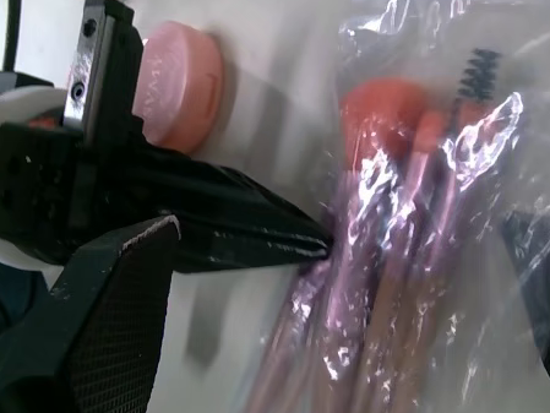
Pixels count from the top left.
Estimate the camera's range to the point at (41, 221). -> 14.2 cm
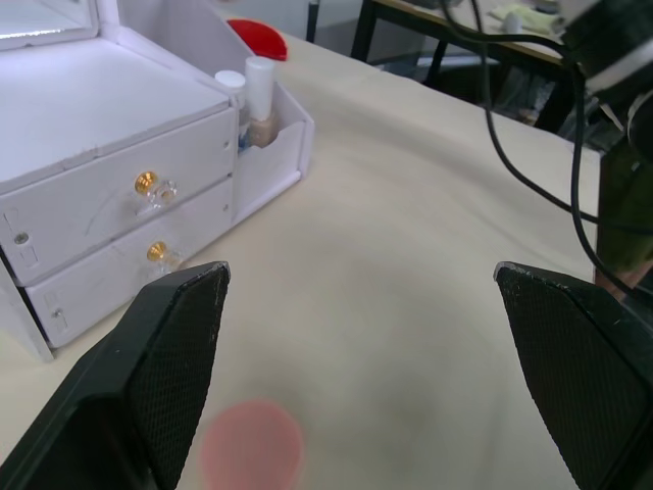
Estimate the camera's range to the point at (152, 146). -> 22.6 cm
